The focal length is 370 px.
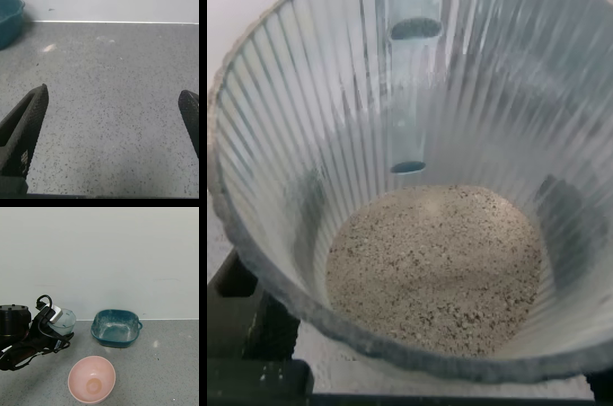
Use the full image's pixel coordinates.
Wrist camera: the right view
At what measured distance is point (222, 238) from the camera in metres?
0.373

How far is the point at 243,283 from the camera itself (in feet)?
0.263

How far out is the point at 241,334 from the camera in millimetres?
69

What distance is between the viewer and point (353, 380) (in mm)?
275

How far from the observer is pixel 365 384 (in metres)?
0.270

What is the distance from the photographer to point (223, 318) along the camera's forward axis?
0.071 metres
